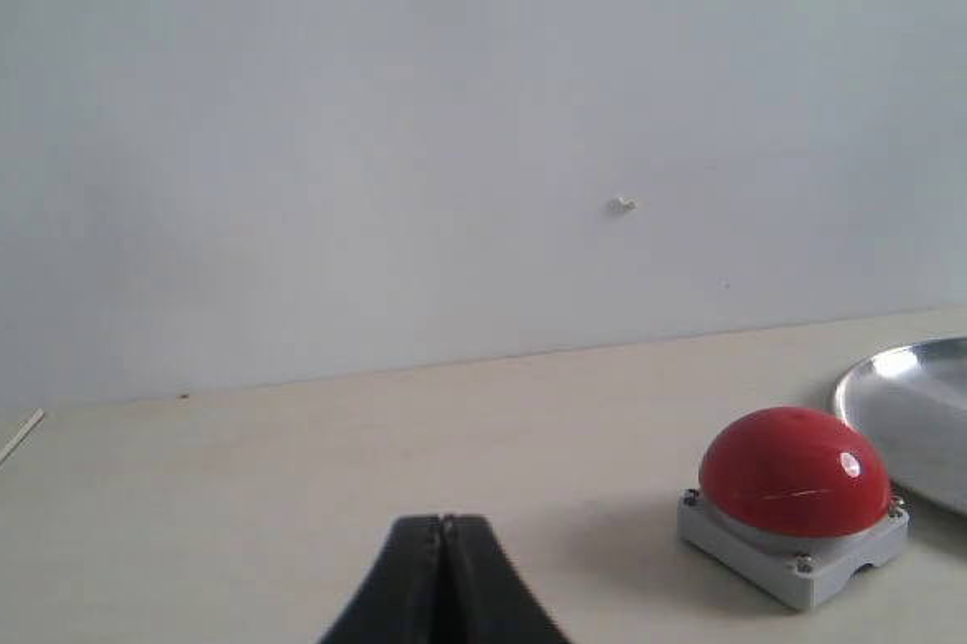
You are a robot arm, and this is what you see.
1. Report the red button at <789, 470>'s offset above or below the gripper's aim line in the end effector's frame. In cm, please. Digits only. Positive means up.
-12.0
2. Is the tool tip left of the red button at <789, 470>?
Yes
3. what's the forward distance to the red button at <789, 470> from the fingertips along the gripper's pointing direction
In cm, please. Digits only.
25.6
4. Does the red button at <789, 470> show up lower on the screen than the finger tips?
No
